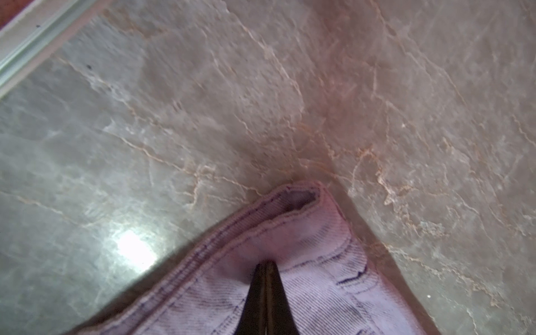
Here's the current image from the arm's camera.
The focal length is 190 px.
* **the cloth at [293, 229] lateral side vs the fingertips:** right
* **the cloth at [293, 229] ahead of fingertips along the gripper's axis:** 1 centimeter
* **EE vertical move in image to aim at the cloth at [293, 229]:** up
